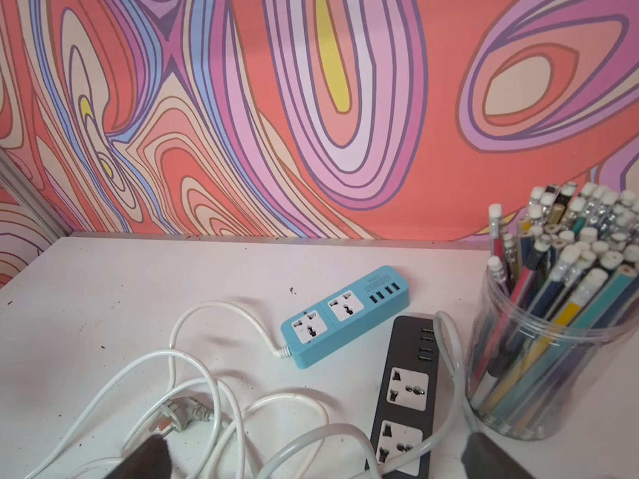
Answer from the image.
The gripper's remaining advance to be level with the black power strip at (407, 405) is 0.140 meters.
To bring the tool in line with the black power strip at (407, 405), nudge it right.
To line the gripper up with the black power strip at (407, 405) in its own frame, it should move 0.082 meters to the right and 0.136 meters down.
